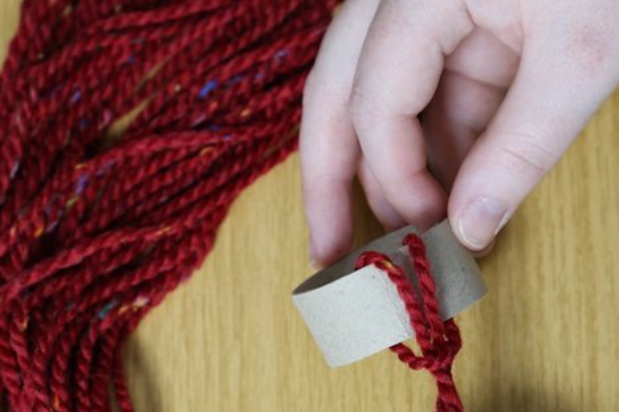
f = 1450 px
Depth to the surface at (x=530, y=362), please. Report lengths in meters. approx. 0.372m
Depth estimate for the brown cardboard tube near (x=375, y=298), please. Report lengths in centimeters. approx. 33.6cm
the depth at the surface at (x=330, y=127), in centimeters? approx. 37.5cm
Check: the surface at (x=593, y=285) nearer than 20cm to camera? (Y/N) N
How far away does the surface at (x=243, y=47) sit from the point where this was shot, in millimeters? approx. 396mm
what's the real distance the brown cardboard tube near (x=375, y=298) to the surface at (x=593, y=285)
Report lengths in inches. approx. 2.7in
